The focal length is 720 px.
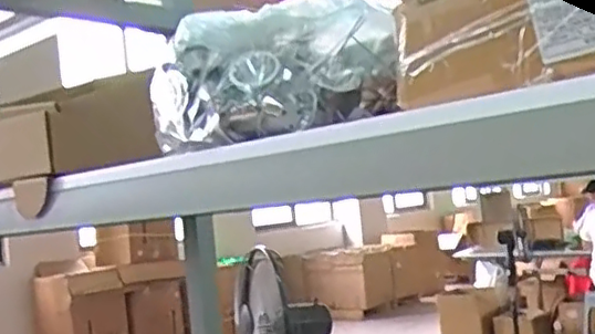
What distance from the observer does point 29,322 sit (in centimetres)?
260.0

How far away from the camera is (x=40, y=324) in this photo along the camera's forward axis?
103.79 inches

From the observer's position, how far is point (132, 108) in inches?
30.38

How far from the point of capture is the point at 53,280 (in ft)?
8.480

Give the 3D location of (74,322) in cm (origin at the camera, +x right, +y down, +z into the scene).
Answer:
(-84.6, 59.0, 276.1)

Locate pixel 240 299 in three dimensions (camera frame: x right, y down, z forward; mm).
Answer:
(-119, 277, 1514)

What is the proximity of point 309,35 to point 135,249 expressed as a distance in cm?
240.6

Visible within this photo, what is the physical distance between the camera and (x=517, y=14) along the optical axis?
1.317 feet

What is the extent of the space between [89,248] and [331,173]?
5.629 feet

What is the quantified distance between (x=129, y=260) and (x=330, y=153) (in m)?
1.810

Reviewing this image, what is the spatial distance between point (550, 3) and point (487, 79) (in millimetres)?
63

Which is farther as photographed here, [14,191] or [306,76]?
[14,191]

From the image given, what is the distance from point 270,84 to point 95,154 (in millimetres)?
284

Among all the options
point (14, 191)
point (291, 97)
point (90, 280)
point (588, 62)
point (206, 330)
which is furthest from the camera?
point (90, 280)

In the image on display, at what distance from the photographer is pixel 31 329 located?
2.628 m

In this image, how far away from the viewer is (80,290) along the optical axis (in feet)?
8.754

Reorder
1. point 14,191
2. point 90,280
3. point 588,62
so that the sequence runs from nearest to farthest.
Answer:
point 588,62, point 14,191, point 90,280

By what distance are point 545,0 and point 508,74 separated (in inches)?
1.95

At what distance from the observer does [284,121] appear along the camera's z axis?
520 mm

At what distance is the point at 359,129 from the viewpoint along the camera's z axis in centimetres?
47.0

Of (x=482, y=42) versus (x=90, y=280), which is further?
(x=90, y=280)

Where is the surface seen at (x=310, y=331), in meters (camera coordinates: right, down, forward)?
(0.027, 0.344, 1.509)

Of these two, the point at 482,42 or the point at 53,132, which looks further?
the point at 53,132
